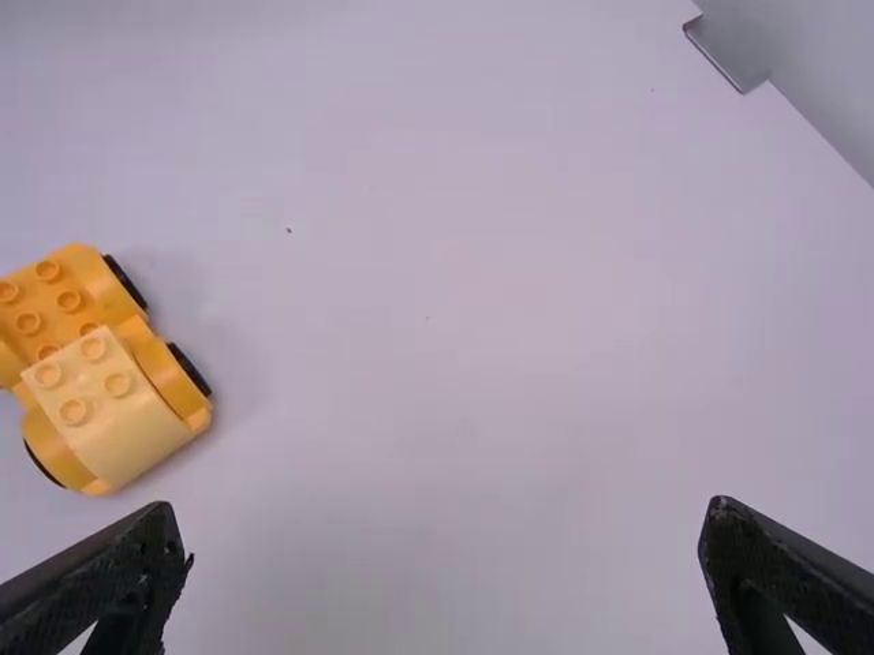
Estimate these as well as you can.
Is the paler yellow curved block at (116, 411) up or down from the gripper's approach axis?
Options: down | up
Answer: down
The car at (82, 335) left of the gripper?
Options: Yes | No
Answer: Yes
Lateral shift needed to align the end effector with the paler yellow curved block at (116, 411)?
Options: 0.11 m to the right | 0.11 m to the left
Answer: 0.11 m to the left
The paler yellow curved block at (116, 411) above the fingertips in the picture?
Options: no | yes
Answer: yes
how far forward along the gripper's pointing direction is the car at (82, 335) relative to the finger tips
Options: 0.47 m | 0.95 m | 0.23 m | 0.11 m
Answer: 0.11 m
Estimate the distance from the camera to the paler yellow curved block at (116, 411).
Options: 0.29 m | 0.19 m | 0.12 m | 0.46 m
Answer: 0.19 m
